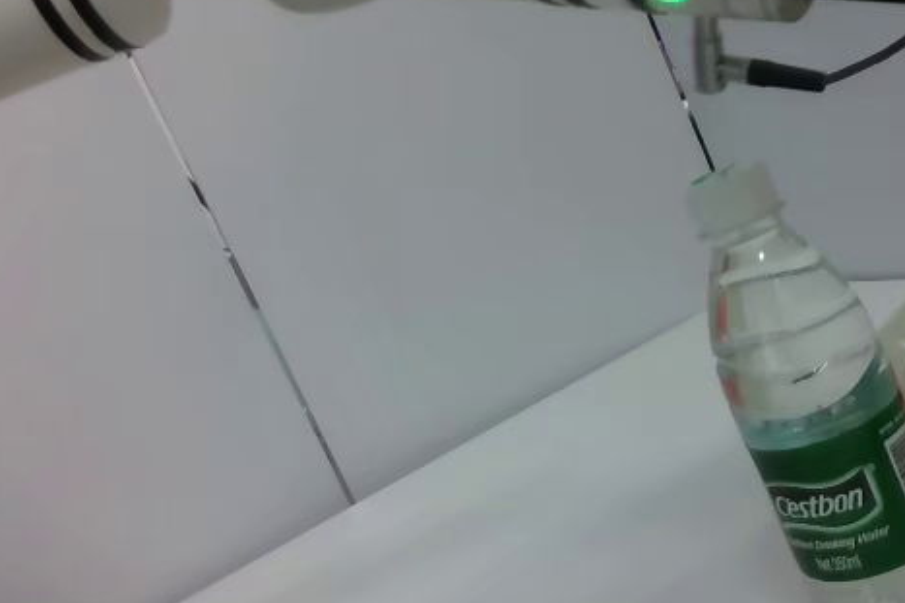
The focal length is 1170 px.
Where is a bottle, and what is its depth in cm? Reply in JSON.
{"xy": [809, 386], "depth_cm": 40.7}
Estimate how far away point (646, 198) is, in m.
1.046
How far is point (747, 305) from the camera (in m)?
0.414
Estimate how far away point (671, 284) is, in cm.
106.0
